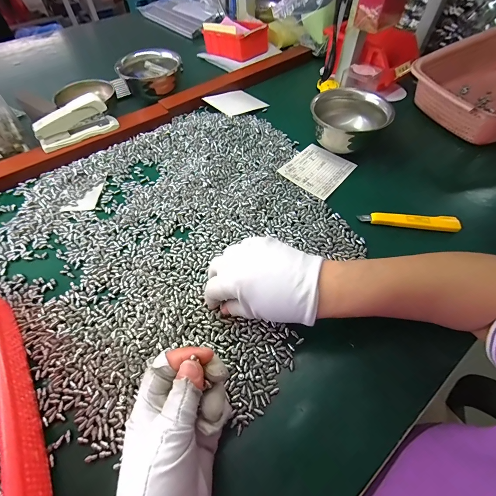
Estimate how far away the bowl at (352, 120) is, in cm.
44.4
